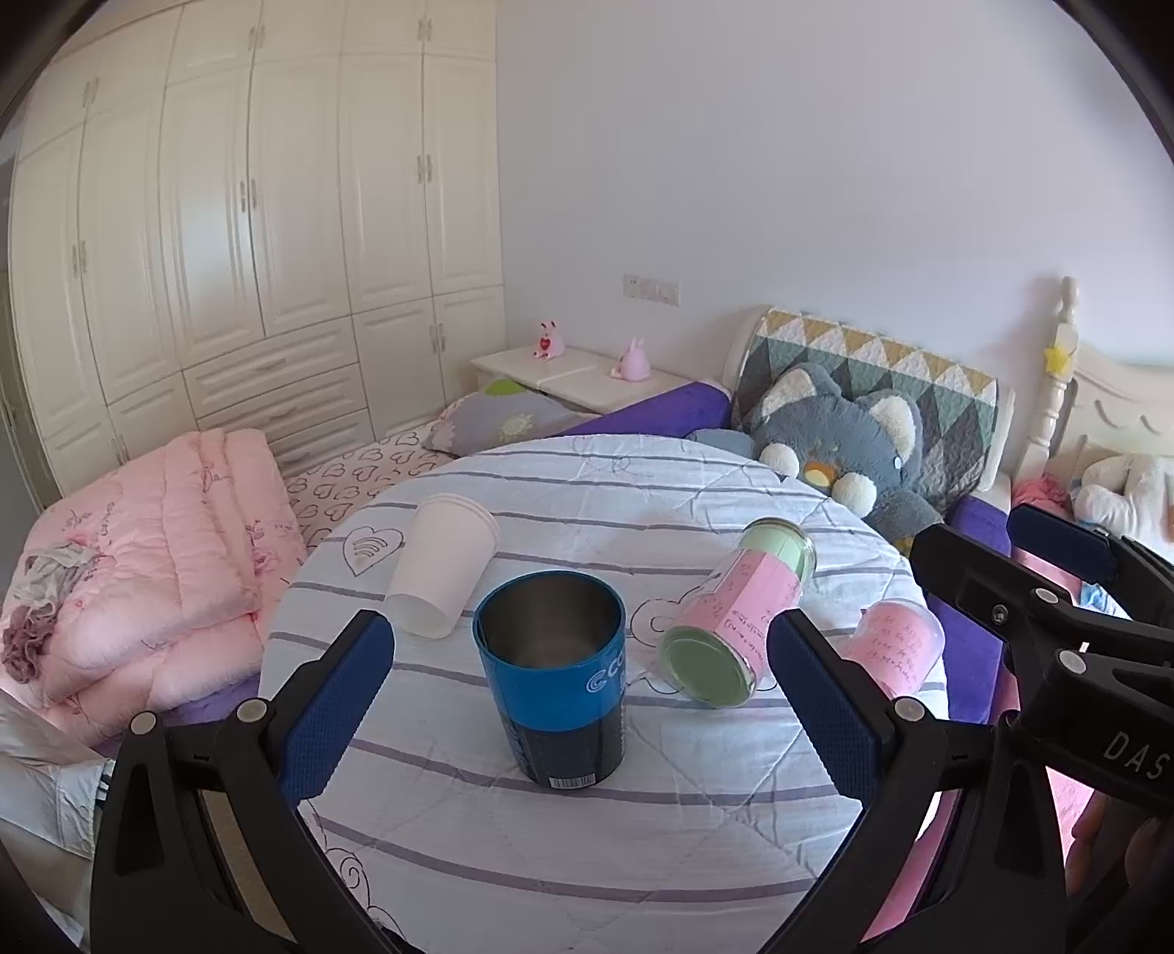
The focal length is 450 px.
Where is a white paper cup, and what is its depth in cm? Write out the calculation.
Position in the image: (450, 544)
Edge pixels: (401, 552), (476, 586)
Size in pixels = √((476 − 401)² + (586 − 552)²) = 82 px
True size ≈ 6.0 cm
Depth = focal length × true size / size in pixels = 450 × 6.0 / 82 = 32.9 cm
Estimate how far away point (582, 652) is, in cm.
21.9
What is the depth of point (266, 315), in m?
1.434
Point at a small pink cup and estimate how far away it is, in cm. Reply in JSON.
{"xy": [899, 641], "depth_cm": 21.3}
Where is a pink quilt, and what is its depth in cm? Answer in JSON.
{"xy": [193, 534], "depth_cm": 67.5}
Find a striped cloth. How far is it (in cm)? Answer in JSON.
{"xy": [719, 820], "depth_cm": 18.4}
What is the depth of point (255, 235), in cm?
125.4
